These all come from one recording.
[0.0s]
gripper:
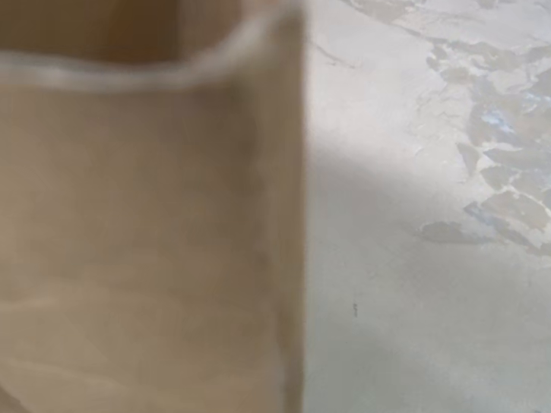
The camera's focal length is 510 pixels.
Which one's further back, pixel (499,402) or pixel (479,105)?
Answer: Pixel (479,105) is the more distant one.
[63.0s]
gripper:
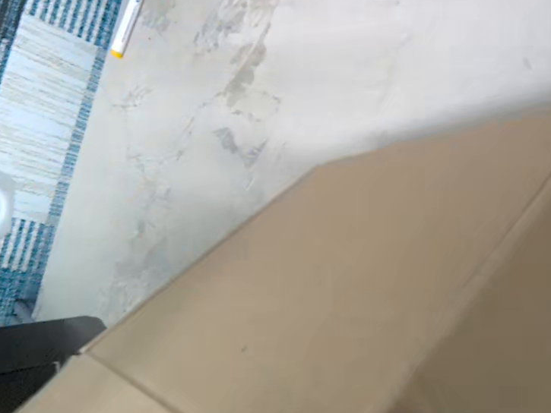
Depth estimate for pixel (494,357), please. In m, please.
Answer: 0.118 m or so.
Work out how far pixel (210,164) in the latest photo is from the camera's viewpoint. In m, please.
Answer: Depth: 0.442 m.
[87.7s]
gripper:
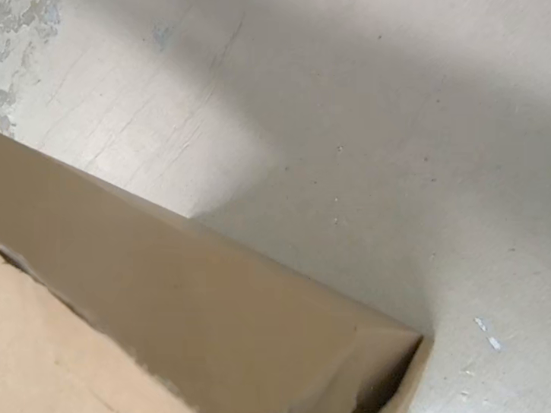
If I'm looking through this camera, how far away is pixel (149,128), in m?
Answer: About 0.334 m.
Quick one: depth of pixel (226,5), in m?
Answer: Approximately 0.317 m.
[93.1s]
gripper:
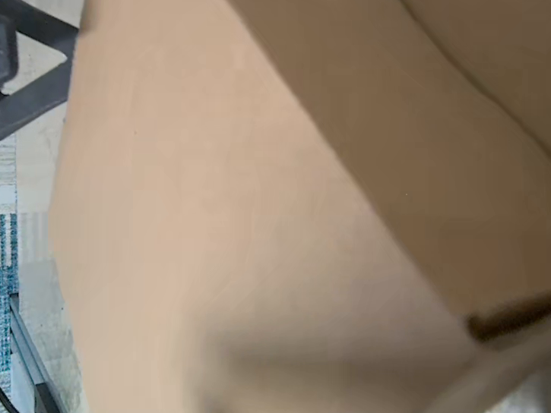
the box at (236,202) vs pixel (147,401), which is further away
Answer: Pixel (147,401), it's more distant.
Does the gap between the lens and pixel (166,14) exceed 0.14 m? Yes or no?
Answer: no
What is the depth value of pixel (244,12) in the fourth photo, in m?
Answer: About 0.093 m from the camera.
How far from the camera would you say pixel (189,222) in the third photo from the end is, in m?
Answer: Roughly 0.449 m.
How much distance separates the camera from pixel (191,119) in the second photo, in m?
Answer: 0.481 m or so.
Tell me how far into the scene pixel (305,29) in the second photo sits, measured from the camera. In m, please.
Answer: Roughly 0.389 m from the viewpoint.
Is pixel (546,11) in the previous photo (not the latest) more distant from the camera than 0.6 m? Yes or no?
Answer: no
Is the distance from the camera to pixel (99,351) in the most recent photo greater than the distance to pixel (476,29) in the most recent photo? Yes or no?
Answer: yes
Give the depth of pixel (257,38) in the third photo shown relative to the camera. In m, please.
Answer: Looks like 0.307 m.
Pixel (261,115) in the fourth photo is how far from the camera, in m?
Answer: About 0.088 m.
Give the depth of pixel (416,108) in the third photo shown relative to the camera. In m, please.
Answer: I'd estimate 0.268 m.
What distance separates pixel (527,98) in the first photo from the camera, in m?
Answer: It's about 0.319 m away.
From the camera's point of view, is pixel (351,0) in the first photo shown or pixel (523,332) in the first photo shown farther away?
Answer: Pixel (351,0) in the first photo shown is more distant.
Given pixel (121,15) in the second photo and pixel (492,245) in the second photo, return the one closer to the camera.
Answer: The closer one is pixel (492,245) in the second photo.
